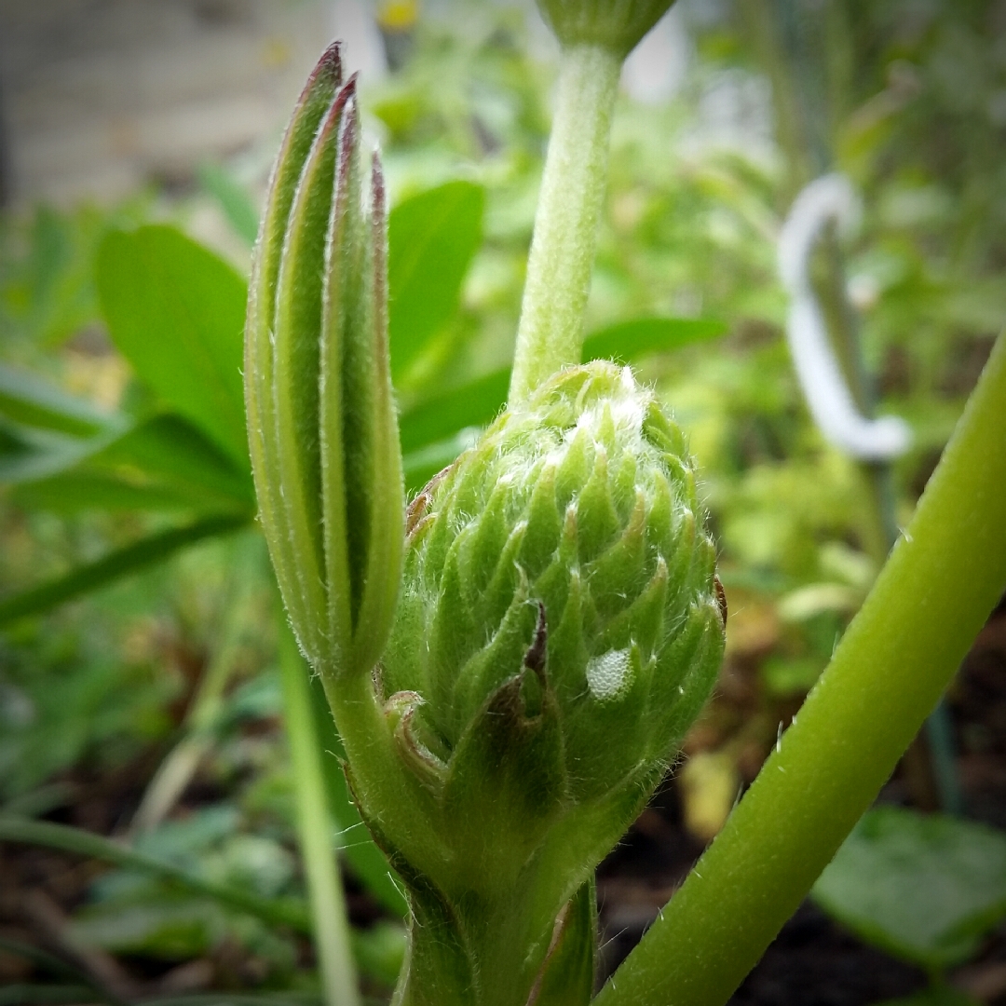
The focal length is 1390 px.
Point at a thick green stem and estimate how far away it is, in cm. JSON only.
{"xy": [567, 218], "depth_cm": 8.8}
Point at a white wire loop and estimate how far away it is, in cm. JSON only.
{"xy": [815, 330], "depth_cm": 18.2}
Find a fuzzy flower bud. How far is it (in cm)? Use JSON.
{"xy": [553, 616], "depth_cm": 7.4}
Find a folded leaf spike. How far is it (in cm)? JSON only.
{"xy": [265, 321], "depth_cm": 7.2}
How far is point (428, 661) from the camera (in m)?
0.08
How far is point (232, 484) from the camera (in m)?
0.16
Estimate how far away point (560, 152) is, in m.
0.09
